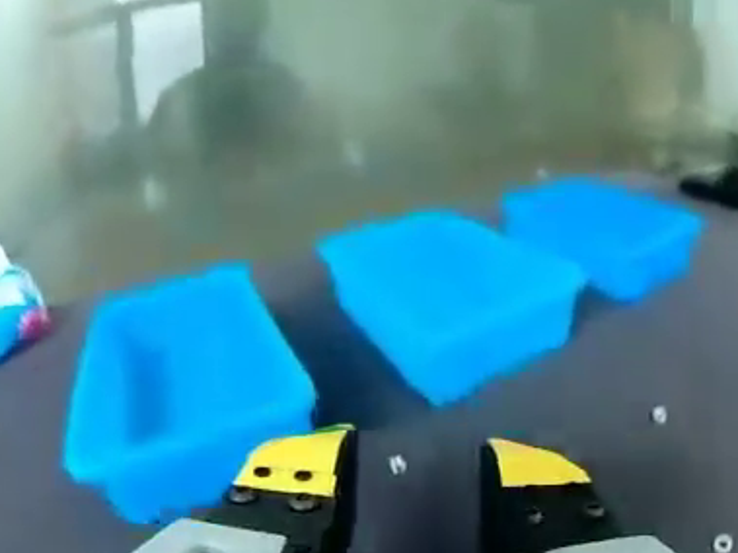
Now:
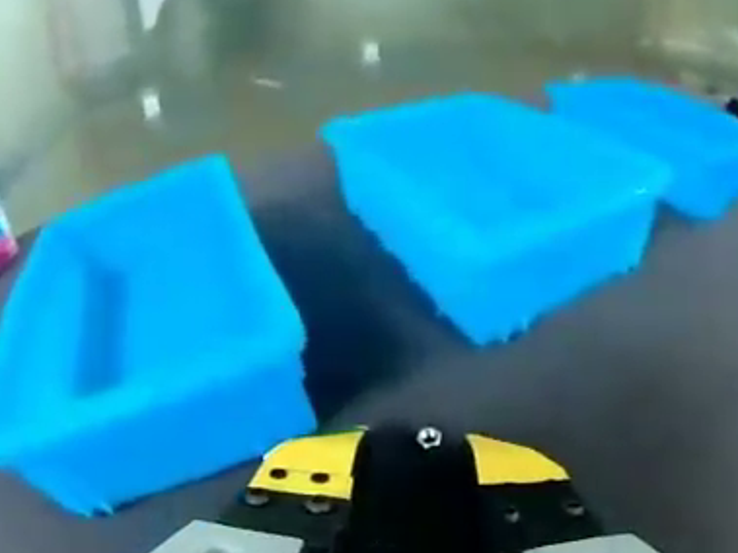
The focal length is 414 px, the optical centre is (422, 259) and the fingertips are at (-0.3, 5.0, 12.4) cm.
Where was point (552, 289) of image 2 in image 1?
[490, 364]
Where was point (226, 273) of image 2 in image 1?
[247, 355]
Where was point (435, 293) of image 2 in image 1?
[404, 371]
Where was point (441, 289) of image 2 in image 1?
[408, 368]
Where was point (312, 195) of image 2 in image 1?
[313, 298]
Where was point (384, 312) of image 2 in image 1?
[369, 384]
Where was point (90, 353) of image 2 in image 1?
[142, 408]
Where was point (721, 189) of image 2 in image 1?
[647, 273]
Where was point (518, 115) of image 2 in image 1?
[472, 234]
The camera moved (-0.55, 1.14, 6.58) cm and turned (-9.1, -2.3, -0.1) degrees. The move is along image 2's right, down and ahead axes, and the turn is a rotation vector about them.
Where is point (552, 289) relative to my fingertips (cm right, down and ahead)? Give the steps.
In image 1: (490, 364)
Lens distortion: small
Without the rotation = (490, 364) rotated by (9.1, 2.3, 0.1) degrees = (505, 297)
Shift in x = 505 - 552 = -47 px
Pixels from centre = 505 - 422 = 83 px
Depth = (focal length · move right - pixels from centre · move ahead) / shift = (414 · (-0.55) - 83 · 6.58) / (-47) = (-227.7 - 546.14) / (-47) = -773.84 / (-47) = 16.5 cm
Right of the camera ≈ 5.4 cm
Down from the camera ≈ 1.2 cm
From the fingertips = (right, down, depth) - fingertips = (5.4, 1.2, 16.5) - (-0.3, 5.0, 12.4) = (5.7, -3.8, 4.1) cm
Between the fingers? no
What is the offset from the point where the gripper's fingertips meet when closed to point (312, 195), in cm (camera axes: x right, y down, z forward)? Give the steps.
In image 1: (313, 298)
Lens distortion: too large to triangulate
Depth ≈ 27.6 cm
Right of the camera ≈ -7.5 cm
Down from the camera ≈ -4.4 cm
From the fingertips = (right, down, depth) - fingertips = (-7.5, -4.4, 27.6) - (-0.3, 5.0, 12.4) = (-7.2, -9.4, 15.2) cm
Between the fingers? no
